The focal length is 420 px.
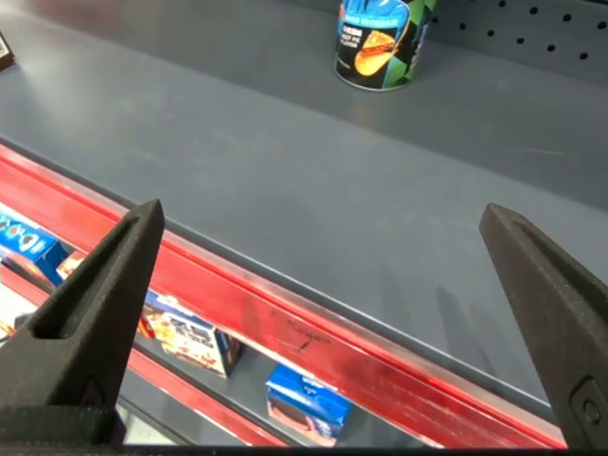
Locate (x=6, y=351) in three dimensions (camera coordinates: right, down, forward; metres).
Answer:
(-0.051, 0.021, 0.070)

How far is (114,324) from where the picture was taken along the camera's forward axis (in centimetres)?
8.7

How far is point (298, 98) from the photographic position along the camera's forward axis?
1.023 ft

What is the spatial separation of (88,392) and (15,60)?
359 mm

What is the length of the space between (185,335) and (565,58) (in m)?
0.479

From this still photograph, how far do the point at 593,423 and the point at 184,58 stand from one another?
13.38 inches

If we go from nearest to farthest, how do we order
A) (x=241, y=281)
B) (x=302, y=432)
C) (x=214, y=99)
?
(x=241, y=281) → (x=214, y=99) → (x=302, y=432)

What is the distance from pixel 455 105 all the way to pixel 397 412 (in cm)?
22.7

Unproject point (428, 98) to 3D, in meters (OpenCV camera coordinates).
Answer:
(0.096, -0.101, 0.324)

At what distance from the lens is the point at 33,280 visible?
26.01 inches

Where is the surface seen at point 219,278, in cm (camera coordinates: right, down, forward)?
(-4.6, 2.7, 22.3)

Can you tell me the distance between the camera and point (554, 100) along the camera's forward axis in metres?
0.325

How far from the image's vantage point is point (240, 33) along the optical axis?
0.355m

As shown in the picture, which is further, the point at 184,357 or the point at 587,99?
the point at 184,357

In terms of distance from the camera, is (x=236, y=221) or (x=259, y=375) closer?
(x=236, y=221)

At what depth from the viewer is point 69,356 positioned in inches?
2.74

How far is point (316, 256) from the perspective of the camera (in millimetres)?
233

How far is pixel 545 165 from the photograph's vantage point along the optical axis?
0.284m

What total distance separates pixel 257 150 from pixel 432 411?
185mm

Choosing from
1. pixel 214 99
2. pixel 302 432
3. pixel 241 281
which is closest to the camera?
pixel 241 281

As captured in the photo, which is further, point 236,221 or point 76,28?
point 76,28

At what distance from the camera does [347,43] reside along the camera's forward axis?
32.1 centimetres

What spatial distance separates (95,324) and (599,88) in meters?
0.402
